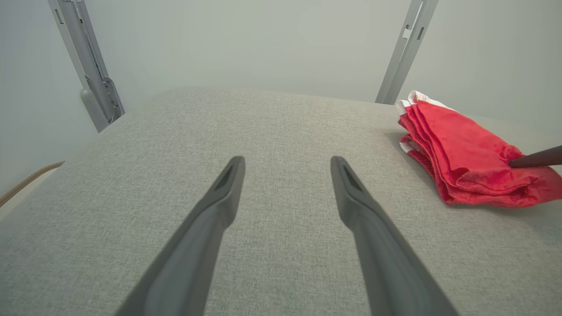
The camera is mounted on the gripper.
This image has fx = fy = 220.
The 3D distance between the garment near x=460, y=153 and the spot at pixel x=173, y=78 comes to 818 millimeters.
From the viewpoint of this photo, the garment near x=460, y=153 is 246 millimeters away.
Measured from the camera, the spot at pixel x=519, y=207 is 218 millimeters away.
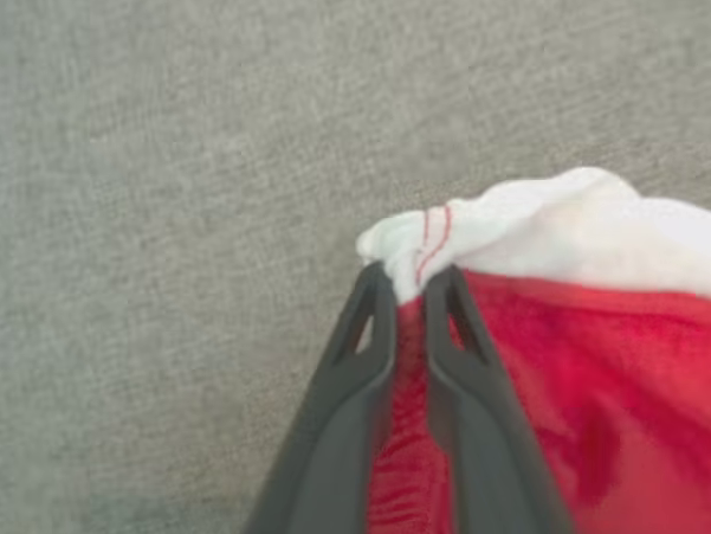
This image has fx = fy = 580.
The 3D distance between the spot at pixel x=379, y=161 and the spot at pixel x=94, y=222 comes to 72 millimeters.
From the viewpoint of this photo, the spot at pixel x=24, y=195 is 150 millimeters away.
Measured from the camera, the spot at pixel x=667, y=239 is 108 millimeters away.
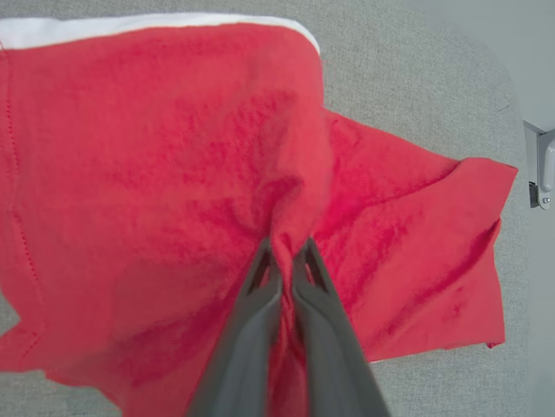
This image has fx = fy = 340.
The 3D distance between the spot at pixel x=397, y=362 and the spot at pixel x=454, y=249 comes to 91 millimeters.
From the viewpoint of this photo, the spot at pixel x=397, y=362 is 241 millimeters away.
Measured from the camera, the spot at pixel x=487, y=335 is 244 millimeters away.
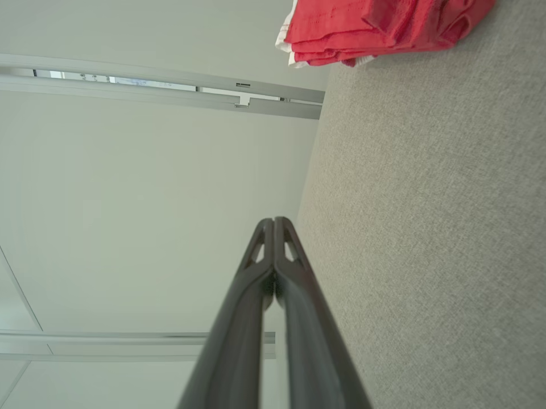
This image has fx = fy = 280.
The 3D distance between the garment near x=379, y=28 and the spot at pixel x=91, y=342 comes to 1438 millimeters.
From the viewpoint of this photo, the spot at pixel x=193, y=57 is 655 millimeters away.
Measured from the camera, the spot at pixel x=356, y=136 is 295 millimeters away.
